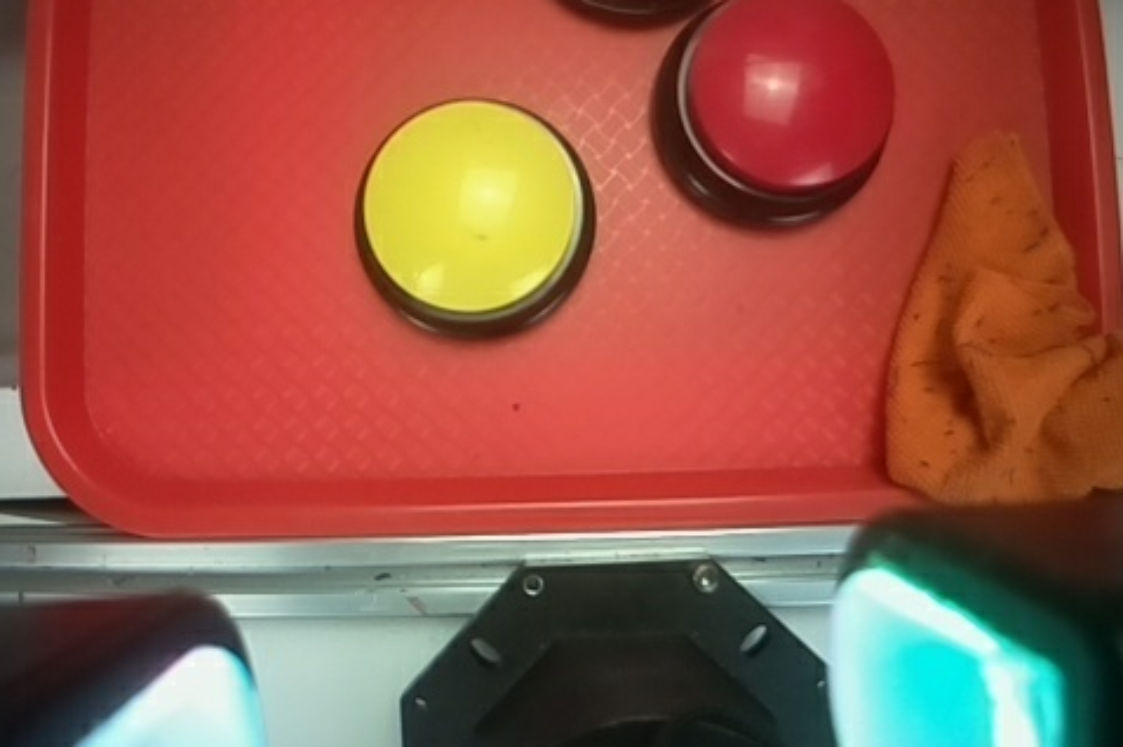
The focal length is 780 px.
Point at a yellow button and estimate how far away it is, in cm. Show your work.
Pixel: (471, 212)
Endpoints: (475, 99), (475, 334)
Size in the image = 334 - 99 = 235 px
True size ≈ 7.8 cm
Distance from the camera = focal length × true size / size in the image = 780 × 7.8 / 235 = 25.9 cm
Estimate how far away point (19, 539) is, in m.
0.280
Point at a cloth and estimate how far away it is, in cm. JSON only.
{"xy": [1002, 360], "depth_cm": 26.3}
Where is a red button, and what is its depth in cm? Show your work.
Pixel: (790, 90)
Endpoints: (680, 96), (893, 96)
Size in the image = 893 - 680 = 213 px
True size ≈ 7.2 cm
Distance from the camera = focal length × true size / size in the image = 780 × 7.2 / 213 = 26.4 cm
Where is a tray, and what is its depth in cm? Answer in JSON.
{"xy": [144, 442], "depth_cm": 28.3}
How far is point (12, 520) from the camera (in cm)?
28.1
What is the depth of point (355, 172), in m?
0.287
